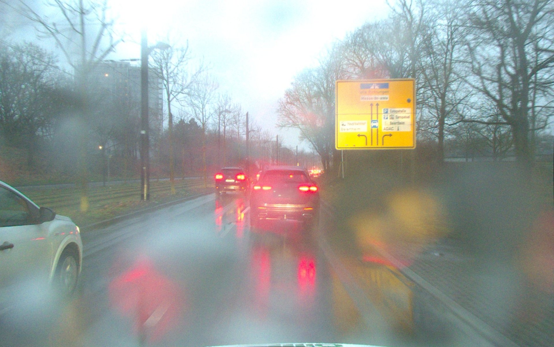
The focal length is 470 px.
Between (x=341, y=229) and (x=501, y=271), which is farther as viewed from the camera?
(x=341, y=229)

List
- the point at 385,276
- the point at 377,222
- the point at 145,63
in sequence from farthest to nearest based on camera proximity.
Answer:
the point at 385,276
the point at 145,63
the point at 377,222

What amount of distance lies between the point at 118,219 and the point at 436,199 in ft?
43.4

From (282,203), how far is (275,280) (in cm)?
176

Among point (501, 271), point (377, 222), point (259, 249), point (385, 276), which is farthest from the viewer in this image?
point (385, 276)

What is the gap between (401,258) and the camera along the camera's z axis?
844 cm

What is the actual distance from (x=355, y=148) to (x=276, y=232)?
10269mm

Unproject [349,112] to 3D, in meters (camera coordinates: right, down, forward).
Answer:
(3.05, -2.46, 20.78)

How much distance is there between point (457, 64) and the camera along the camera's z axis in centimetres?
1969

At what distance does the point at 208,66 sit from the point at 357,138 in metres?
9.11

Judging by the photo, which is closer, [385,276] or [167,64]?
[385,276]

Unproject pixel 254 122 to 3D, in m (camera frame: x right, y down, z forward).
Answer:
(-1.23, -2.07, 20.79)

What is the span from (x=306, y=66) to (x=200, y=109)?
50.2ft

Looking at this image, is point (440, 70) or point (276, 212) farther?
point (440, 70)

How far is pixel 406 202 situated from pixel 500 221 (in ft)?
22.5

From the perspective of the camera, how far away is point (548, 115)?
28845 mm

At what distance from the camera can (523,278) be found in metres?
6.50

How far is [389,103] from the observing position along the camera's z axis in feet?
67.6

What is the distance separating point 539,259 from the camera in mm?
7870

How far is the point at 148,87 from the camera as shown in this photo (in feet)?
63.3

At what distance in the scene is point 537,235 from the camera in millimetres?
9677

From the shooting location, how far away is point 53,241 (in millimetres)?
4900

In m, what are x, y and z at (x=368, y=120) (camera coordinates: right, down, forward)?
(3.87, -2.11, 20.70)
